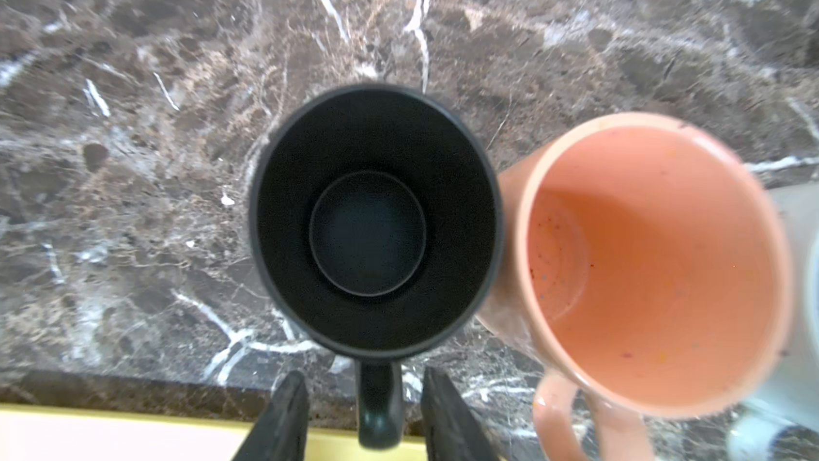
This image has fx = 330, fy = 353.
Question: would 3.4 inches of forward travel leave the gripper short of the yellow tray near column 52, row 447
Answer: Nope

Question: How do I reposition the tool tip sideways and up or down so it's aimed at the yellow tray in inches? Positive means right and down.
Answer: (-6.5, +3.9)

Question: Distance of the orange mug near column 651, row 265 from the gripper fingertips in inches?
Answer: 5.6

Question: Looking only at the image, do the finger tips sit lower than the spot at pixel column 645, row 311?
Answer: Yep

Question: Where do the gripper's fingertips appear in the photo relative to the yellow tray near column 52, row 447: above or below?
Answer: Above

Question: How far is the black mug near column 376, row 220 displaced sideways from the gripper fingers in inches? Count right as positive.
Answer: +0.3

